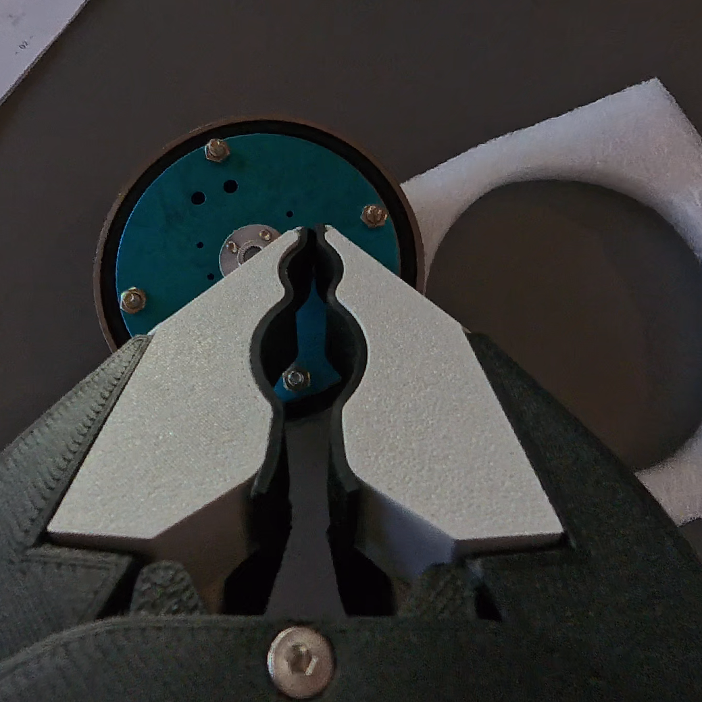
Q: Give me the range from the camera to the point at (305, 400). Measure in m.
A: 0.148 metres
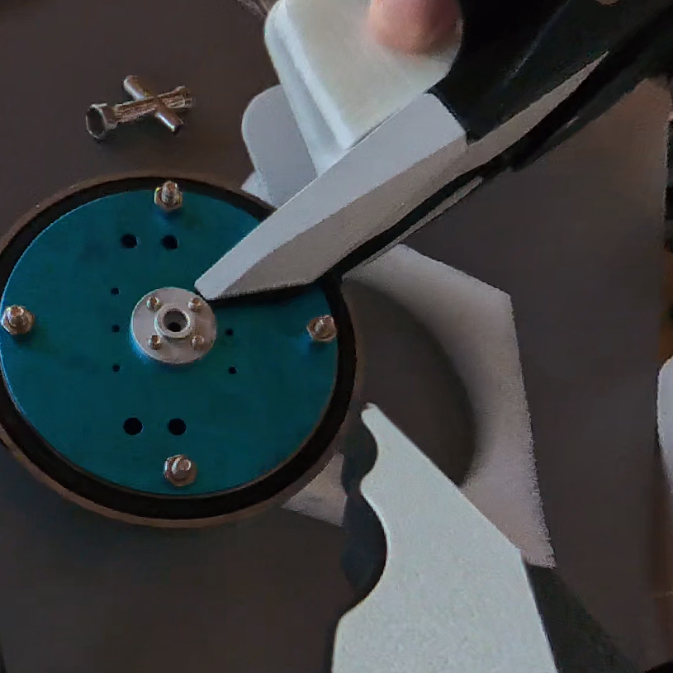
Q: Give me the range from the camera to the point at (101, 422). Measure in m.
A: 0.135 metres
